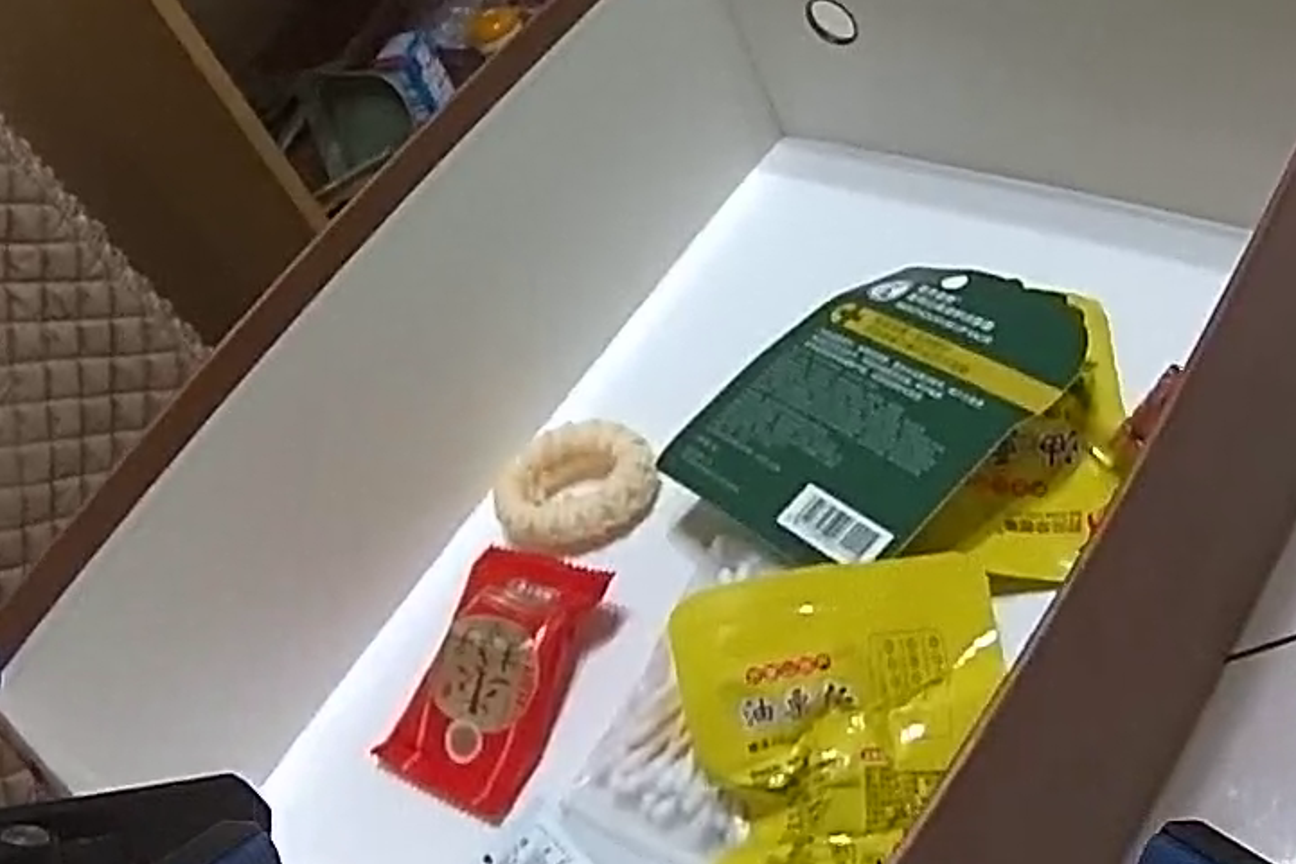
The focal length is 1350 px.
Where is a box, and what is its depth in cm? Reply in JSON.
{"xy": [786, 97], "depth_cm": 47.6}
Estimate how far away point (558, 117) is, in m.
0.409
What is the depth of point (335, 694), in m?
0.409
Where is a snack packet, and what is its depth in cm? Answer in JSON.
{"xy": [466, 739], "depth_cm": 37.2}
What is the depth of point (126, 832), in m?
0.167
